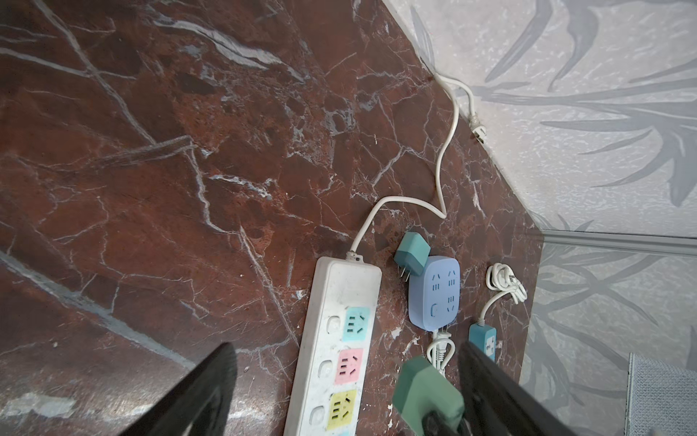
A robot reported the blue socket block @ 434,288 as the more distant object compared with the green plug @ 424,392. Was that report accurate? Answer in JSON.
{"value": "yes"}

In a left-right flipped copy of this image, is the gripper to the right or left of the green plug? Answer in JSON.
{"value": "right"}

